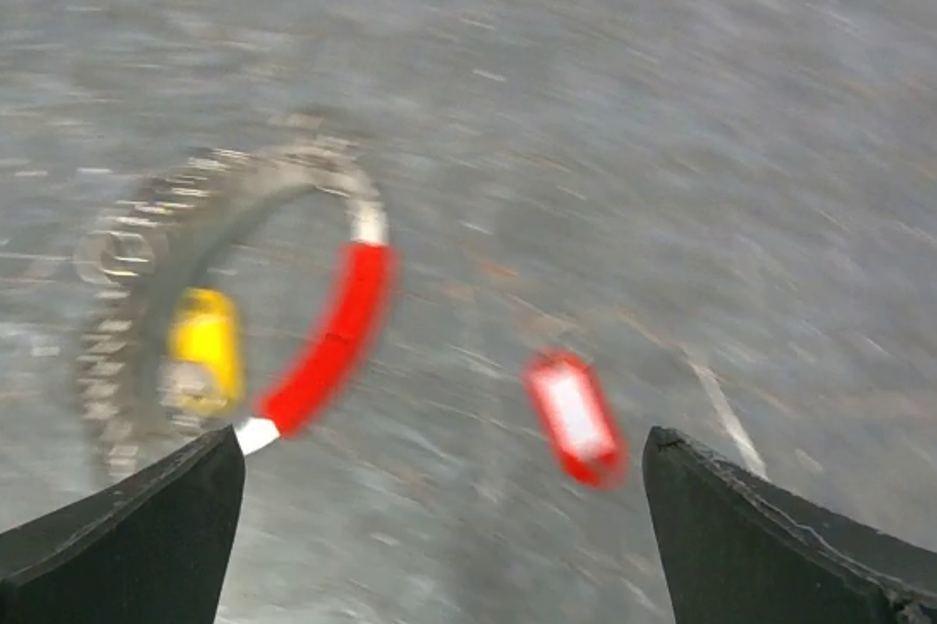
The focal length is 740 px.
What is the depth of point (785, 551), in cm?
8.8
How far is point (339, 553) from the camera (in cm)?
25.1
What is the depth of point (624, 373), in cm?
26.5
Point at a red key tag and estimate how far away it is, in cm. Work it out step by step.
Position in the image: (561, 380)
Edges: (548, 350), (605, 485)
Size in the image = √((605 - 548)² + (485 - 350)²) = 147 px
Real size ≈ 5.2 cm
Distance from the camera = focal length · real size / size in the image = 740 · 5.2 / 147 = 26.2 cm
